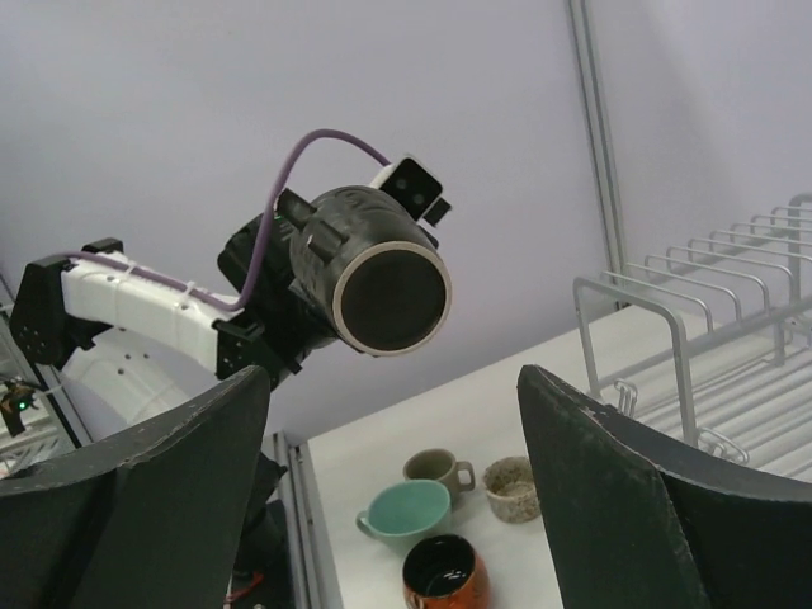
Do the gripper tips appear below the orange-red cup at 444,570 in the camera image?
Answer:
No
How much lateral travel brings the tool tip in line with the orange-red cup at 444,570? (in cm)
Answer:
Right 4.2 cm
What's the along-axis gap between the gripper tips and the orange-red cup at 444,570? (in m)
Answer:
0.036 m
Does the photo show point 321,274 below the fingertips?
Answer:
No
